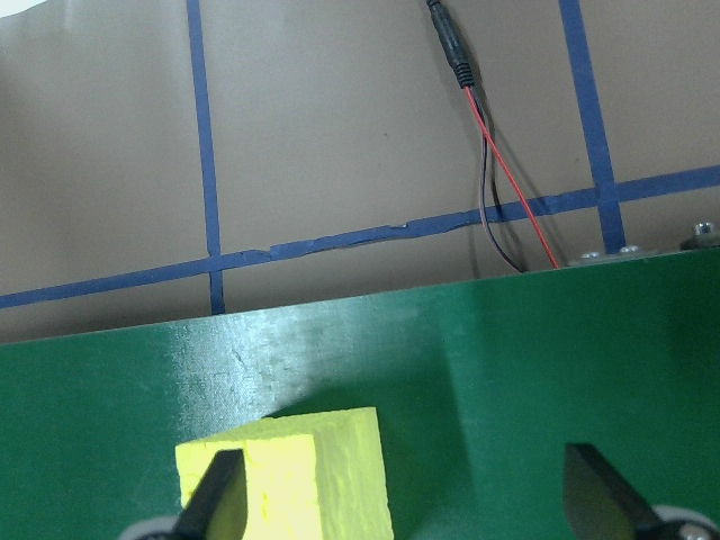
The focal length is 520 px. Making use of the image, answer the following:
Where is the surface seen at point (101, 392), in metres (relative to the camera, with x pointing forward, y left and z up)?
(0.281, 0.142, -0.067)

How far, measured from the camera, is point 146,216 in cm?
36.6

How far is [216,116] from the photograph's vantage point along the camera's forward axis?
35.3cm

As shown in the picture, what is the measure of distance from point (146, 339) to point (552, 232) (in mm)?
221

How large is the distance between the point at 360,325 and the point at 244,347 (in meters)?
0.061

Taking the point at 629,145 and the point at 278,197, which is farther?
the point at 278,197

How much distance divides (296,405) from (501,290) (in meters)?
0.108

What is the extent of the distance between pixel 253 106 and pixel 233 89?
2.1 cm

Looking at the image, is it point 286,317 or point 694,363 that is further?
point 286,317

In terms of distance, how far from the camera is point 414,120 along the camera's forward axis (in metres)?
0.306

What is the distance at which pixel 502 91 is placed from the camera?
0.290 meters

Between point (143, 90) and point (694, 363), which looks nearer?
point (694, 363)

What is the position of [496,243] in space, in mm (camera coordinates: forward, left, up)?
(284, -72, 14)

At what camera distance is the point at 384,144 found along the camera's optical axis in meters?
0.311

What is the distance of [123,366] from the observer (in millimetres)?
278

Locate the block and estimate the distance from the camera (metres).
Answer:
(288, 478), 0.175 metres

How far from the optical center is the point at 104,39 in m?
0.395

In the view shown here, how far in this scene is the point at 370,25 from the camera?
0.321m
